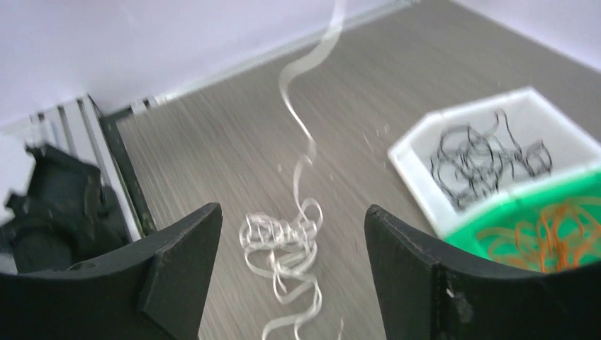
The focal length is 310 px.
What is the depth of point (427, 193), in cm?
33.3
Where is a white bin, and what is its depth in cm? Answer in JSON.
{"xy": [539, 123], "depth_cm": 34.9}
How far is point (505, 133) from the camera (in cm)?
37.8
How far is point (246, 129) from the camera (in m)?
0.452
